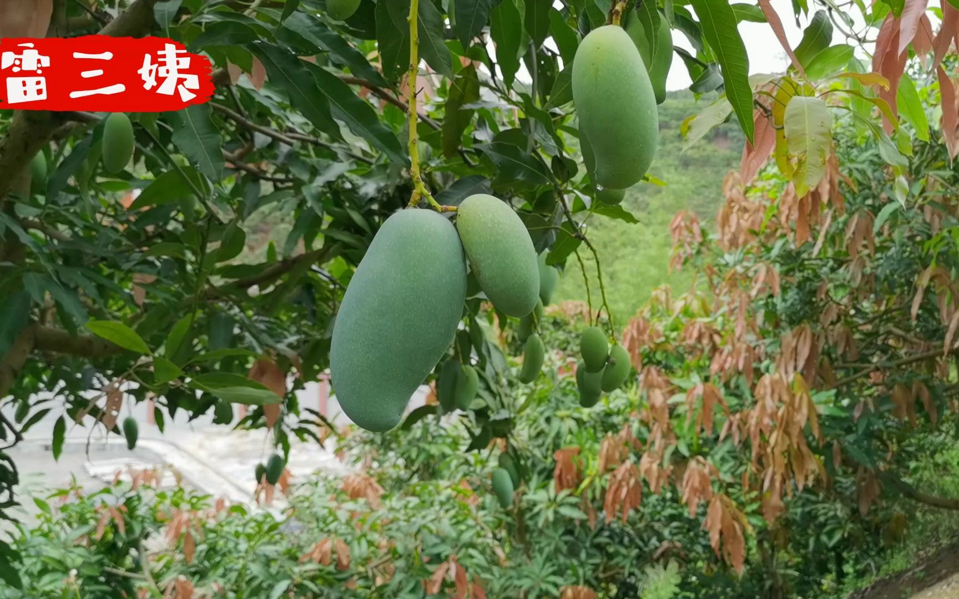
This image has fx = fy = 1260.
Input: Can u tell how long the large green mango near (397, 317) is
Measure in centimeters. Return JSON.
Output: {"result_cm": 16.5}
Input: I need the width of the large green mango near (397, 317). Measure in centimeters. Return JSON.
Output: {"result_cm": 8.5}
